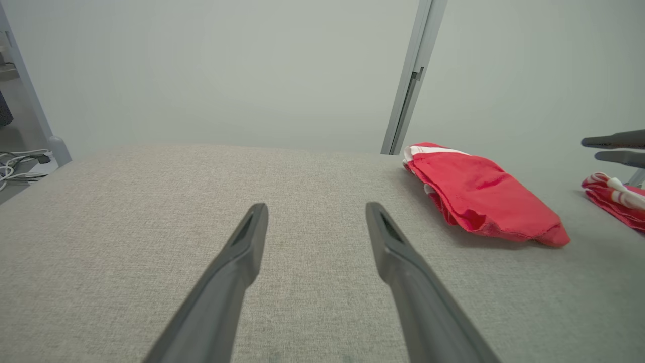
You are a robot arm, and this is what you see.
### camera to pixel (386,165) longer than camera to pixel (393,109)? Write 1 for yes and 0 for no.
0

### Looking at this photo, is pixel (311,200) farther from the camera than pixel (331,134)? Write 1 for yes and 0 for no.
0

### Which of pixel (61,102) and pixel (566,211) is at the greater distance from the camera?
pixel (61,102)

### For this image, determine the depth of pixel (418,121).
0.767 metres

